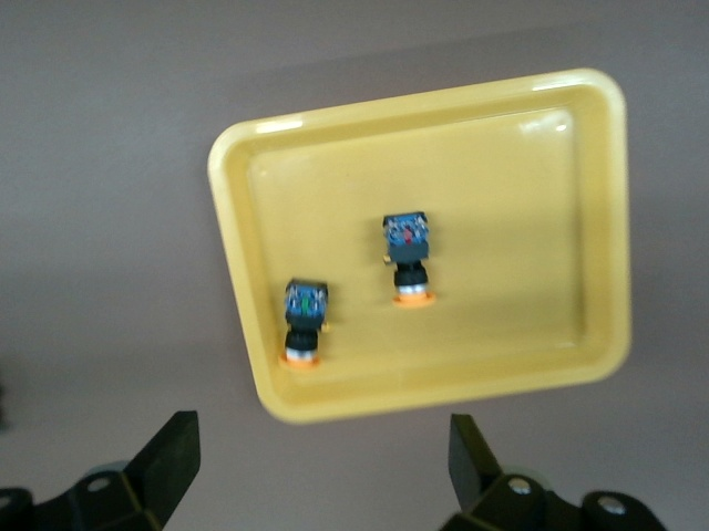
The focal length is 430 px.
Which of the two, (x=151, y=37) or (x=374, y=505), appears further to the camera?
(x=374, y=505)

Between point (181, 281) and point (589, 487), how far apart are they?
45.9cm

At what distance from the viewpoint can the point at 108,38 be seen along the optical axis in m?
0.353

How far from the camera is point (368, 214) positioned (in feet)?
1.254

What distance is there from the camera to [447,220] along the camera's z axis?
0.383 m

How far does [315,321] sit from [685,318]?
0.347 m

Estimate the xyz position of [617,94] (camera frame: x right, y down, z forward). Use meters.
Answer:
(0.203, -0.135, 0.332)

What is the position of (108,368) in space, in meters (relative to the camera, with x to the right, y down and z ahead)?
(-0.243, 0.099, 0.414)

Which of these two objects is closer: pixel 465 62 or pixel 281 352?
pixel 465 62

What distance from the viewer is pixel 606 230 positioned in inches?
14.26

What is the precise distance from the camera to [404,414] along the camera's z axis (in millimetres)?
423

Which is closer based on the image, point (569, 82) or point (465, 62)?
point (569, 82)

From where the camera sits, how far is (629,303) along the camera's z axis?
0.398 meters

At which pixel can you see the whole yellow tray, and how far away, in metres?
(265, 166), 0.373 metres

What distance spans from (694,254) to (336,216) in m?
0.329

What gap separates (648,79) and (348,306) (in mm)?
323

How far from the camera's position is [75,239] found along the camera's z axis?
0.387 meters

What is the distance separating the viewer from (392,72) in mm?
358
